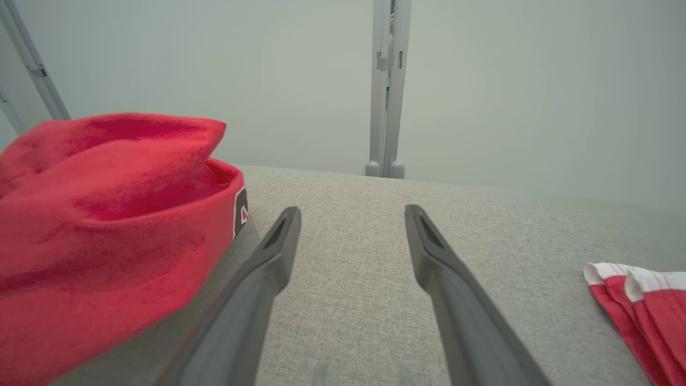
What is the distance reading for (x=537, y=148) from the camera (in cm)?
53.1

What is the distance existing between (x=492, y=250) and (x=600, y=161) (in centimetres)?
48.9

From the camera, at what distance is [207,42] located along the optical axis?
1.833 ft

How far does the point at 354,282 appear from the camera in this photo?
206 millimetres

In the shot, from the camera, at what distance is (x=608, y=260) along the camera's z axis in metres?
0.224

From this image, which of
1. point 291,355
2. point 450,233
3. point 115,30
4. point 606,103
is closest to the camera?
point 291,355

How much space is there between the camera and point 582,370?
0.150 meters

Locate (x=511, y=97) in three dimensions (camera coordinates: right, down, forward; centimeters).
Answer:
(32.4, -18.6, 49.7)

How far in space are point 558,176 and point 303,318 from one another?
61.8cm

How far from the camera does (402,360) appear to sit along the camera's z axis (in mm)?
159

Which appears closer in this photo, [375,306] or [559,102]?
[375,306]

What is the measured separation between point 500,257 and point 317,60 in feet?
1.596

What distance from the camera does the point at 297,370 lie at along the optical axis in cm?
15.7

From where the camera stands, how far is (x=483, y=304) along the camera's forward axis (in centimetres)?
6.7

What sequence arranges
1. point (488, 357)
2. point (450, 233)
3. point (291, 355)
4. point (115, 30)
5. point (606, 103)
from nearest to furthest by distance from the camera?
point (488, 357) → point (291, 355) → point (450, 233) → point (606, 103) → point (115, 30)

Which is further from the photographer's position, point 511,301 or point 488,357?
point 511,301

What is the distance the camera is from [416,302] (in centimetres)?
19.0

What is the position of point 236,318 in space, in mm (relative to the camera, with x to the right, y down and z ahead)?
(-26, 30, 63)

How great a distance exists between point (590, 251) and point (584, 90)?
0.394 meters

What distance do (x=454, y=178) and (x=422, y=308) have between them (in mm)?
487

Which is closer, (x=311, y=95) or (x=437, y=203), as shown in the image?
(x=437, y=203)

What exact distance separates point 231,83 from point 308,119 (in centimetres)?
19.4

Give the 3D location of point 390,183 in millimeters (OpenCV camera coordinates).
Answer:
(63, -14, 344)
